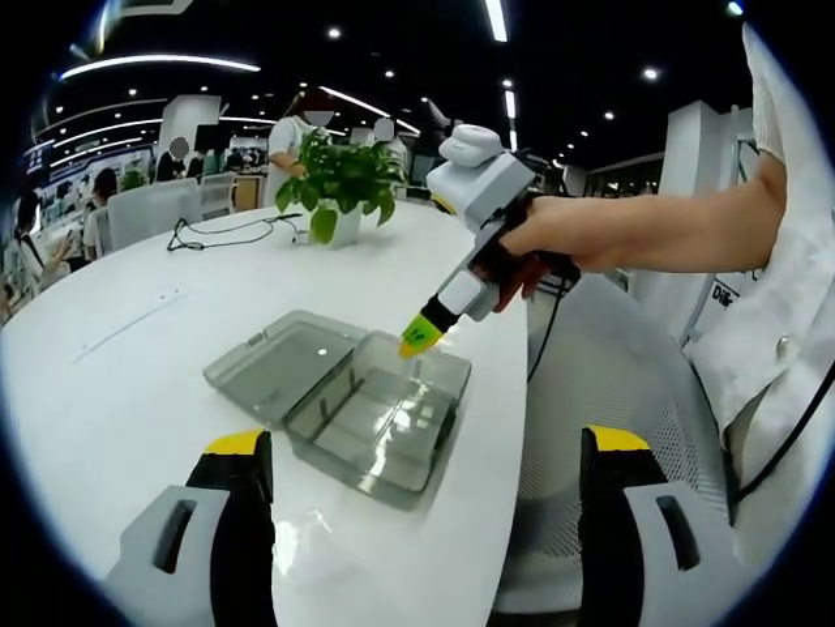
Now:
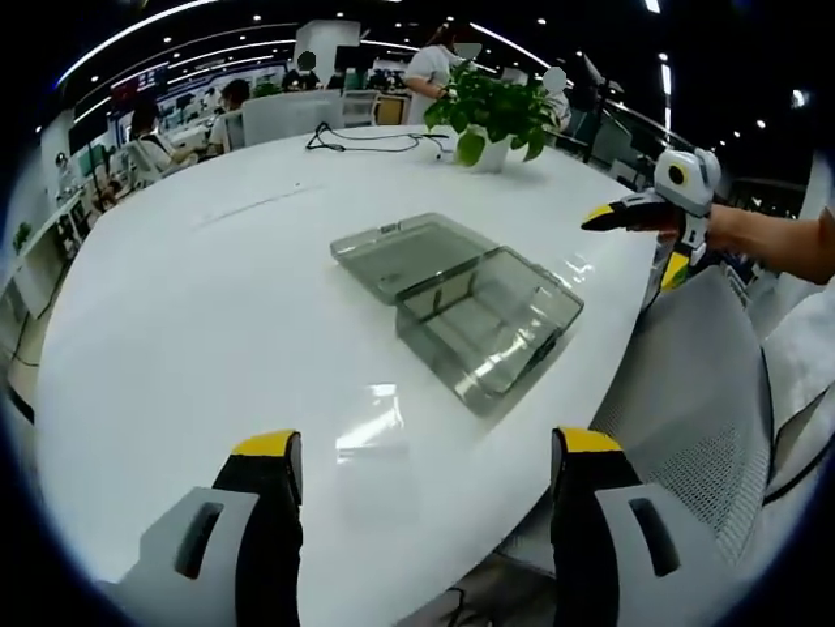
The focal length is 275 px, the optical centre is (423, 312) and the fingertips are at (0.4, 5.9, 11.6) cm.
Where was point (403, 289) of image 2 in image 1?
[287, 410]
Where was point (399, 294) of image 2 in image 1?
[285, 417]
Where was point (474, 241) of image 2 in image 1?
[343, 332]
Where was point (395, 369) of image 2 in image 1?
[309, 490]
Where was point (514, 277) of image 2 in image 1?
[393, 359]
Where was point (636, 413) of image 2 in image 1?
[556, 453]
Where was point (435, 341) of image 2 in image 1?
[333, 459]
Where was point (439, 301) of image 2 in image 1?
[325, 408]
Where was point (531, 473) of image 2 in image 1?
[484, 542]
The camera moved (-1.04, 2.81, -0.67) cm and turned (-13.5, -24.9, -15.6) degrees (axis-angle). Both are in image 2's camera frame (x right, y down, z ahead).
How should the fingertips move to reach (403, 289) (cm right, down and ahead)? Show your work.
Match in image 1: (287, 410)
Lens distortion: too large to triangulate
Depth ~ 23.3 cm
Right of the camera = (x - centre x) * depth / focal length = (403 - 423) * 23.3 / 275 = -1.7 cm
Down from the camera = (y - centre y) * depth / focal length = (289 - 312) * 23.3 / 275 = -1.9 cm
From the fingertips = (right, down, depth) - fingertips = (-1.7, -1.9, 23.3) - (0.4, 5.9, 11.6) = (-2.1, -7.8, 11.7) cm
Between the fingers? no
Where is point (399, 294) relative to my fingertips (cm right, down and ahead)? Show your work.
Match in image 1: (285, 417)
Lens distortion: too large to triangulate
Depth ~ 22.9 cm
Right of the camera = (x - centre x) * depth / focal length = (399 - 423) * 22.9 / 275 = -2.0 cm
Down from the camera = (y - centre y) * depth / focal length = (294 - 312) * 22.9 / 275 = -1.5 cm
From the fingertips = (right, down, depth) - fingertips = (-2.0, -1.5, 22.9) - (0.4, 5.9, 11.6) = (-2.4, -7.4, 11.3) cm
Between the fingers? no
